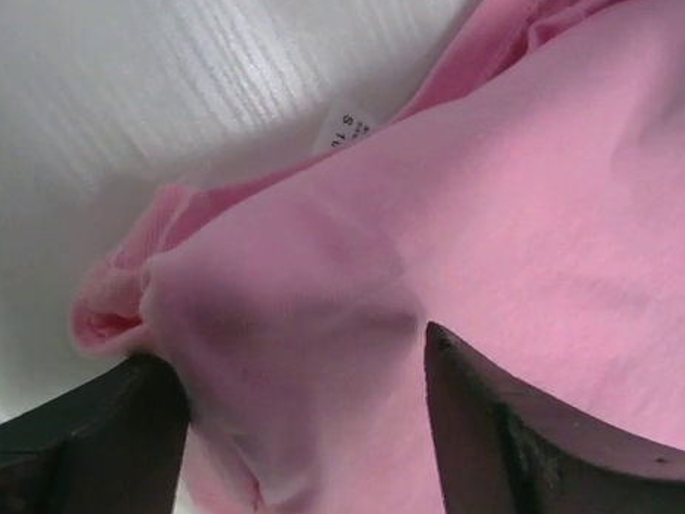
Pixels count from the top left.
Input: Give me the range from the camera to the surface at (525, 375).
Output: Estimated at 18.1cm.
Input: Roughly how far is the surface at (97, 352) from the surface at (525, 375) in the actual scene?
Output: Around 12.5cm, point to point.
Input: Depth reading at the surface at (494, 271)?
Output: Estimated at 16.1cm.
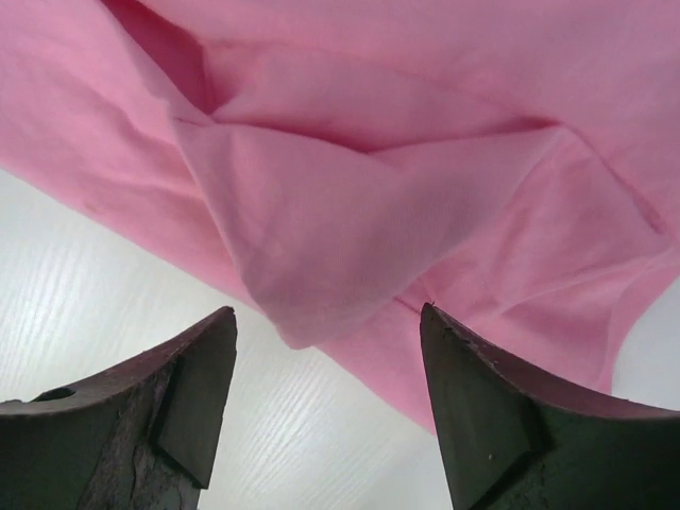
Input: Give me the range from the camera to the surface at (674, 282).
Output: Estimated at 18.6cm.
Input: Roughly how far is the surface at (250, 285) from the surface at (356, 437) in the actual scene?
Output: Around 12.4cm, point to point.
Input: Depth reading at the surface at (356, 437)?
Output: Estimated at 24.0cm.
